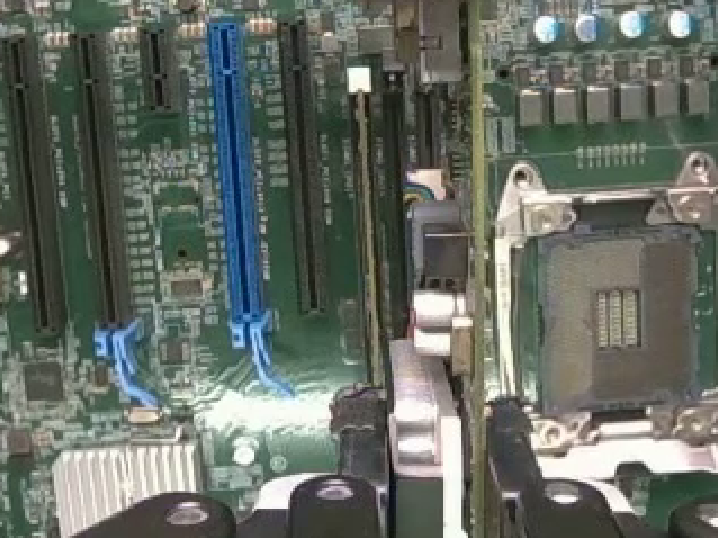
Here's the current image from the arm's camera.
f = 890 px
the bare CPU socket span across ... 4.8 centimetres
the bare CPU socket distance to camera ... 28.1 centimetres
